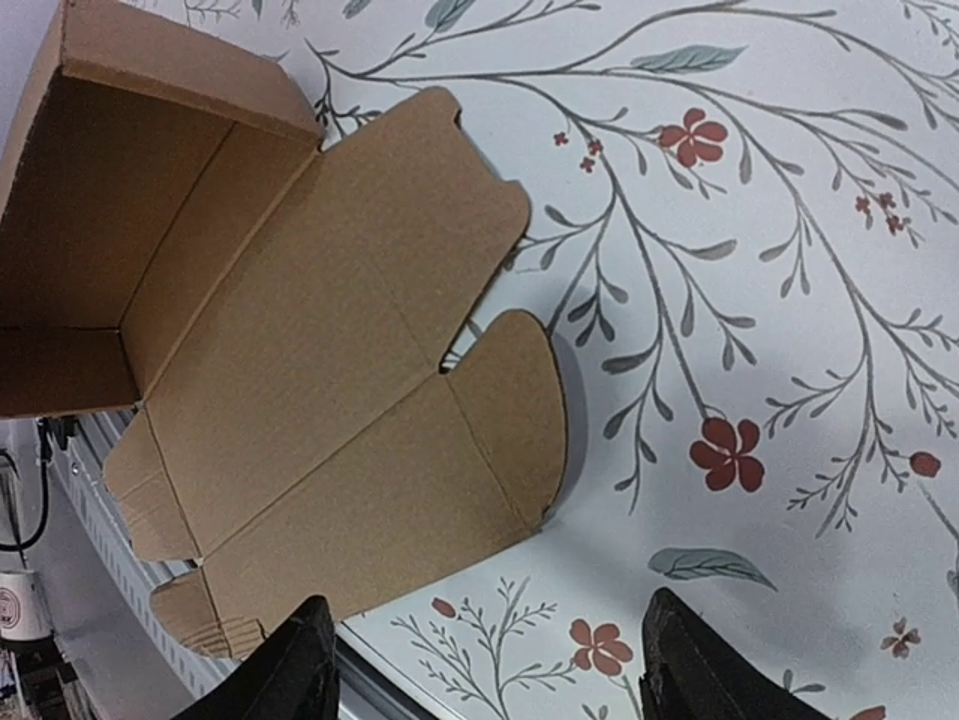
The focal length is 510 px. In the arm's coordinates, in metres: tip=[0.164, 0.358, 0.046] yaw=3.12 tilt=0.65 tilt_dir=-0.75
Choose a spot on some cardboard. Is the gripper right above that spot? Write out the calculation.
Cardboard: pixel (204, 269)
Going straight down, the gripper lands at: (558, 555)
Error right in the picture ≈ -0.154 m
Error up in the picture ≈ 0.091 m
Picture right, in the arm's axes = (cos(yaw), sin(yaw)) = (cos(3.12), sin(3.12)) = (-1.000, 0.022)
Picture up, in the arm's axes = (-sin(yaw), cos(yaw)) = (-0.022, -1.000)
Move = error right × picture right + error up × picture up = -0.154 × (-1.000, 0.022) + 0.091 × (-0.022, -1.000) = (0.152, -0.094) m
Target = tip + move = (0.164, 0.358) + (0.152, -0.094) = (0.316, 0.264) m
Distance to move = √(0.152² + (-0.094)²) = 0.179 m
Lined up (within 0.02 m)? 0.179 ≥ 0.02, so no
